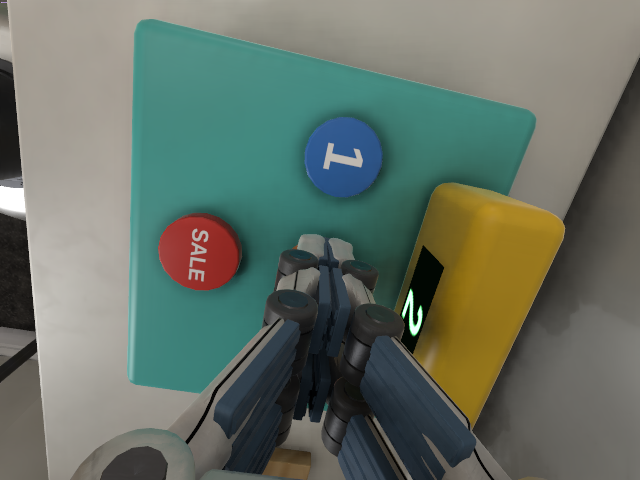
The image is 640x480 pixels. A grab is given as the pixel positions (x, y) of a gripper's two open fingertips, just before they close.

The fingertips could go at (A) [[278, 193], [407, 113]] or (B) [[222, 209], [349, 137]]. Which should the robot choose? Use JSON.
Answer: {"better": "A", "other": "finger_hits_object"}

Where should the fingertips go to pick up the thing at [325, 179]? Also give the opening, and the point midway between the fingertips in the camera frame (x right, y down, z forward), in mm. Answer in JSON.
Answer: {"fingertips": [[301, 201], [386, 107]], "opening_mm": 58, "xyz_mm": [10, -39, 154]}

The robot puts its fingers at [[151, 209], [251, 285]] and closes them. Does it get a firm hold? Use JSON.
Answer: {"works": true}

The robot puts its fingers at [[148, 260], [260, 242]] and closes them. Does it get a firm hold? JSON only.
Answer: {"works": true}

